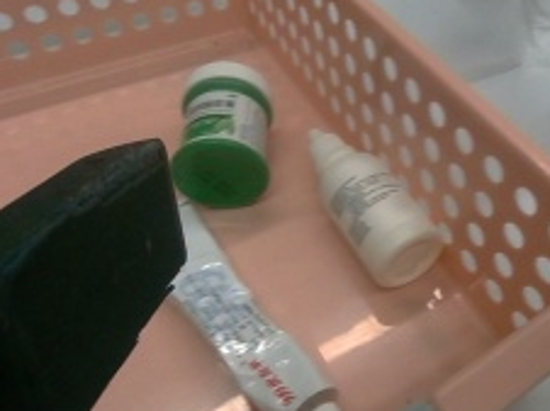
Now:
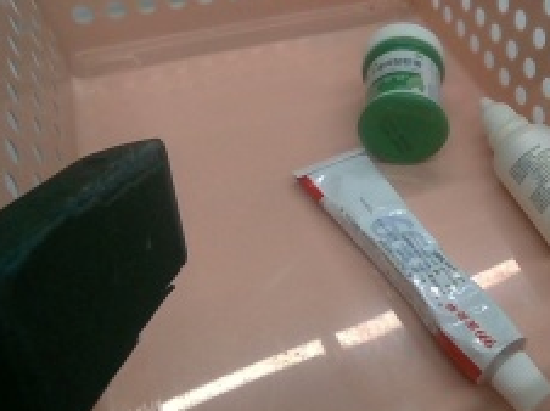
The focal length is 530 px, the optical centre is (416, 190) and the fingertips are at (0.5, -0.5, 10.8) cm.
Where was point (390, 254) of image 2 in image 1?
[194, 314]
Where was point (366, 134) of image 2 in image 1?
[183, 184]
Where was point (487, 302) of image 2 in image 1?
[292, 353]
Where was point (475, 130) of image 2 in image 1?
[313, 161]
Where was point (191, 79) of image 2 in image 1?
[19, 139]
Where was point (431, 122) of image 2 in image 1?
[247, 165]
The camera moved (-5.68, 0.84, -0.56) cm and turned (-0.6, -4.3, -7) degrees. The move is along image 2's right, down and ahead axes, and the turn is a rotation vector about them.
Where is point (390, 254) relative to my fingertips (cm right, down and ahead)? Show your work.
Match in image 1: (194, 314)
Lens distortion: small
Corrected for the turn = (194, 314) rotated by (0.6, 4.3, 7) degrees = (227, 280)
Shift in x = 227 - 390 = -163 px
Pixels from centre = 227 - 416 = -189 px
Depth = (focal length * move right - pixels from centre * move ahead) / shift = (530 * (-5.68) - (-189) * (-0.56)) / (-163) = (-3010.4 - 105.84) / (-163) = -3116.24 / (-163) = 19.1 cm
Right of the camera = (x - centre x) * depth / focal length = (390 - 416) * 19.1 / 530 = -0.9 cm
Down from the camera = (y - centre y) * depth / focal length = (254 - 190) * 19.1 / 530 = 2.3 cm
From the fingertips = (right, down, depth) - fingertips = (-0.9, 2.3, 19.1) - (0.5, -0.5, 10.8) = (-1.4, 2.8, 8.3) cm
Between the fingers? no
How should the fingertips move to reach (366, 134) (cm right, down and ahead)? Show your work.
Match in image 1: (183, 184)
Lens distortion: small
Corrected for the turn = (183, 184) rotated by (0.6, 4.3, 7) degrees = (232, 154)
Shift in x = 232 - 366 = -134 px
Pixels from centre = 232 - 416 = -184 px
Depth = (focal length * move right - pixels from centre * move ahead) / shift = (530 * (-5.68) - (-184) * (-0.56)) / (-134) = (-3010.4 - 103.04) / (-134) = -3113.44 / (-134) = 23.2 cm
Right of the camera = (x - centre x) * depth / focal length = (366 - 416) * 23.2 / 530 = -2.2 cm
Down from the camera = (y - centre y) * depth / focal length = (134 - 190) * 23.2 / 530 = -2.5 cm
From the fingertips = (right, down, depth) - fingertips = (-2.2, -2.5, 23.2) - (0.5, -0.5, 10.8) = (-2.7, -2.0, 12.4) cm
Between the fingers? no
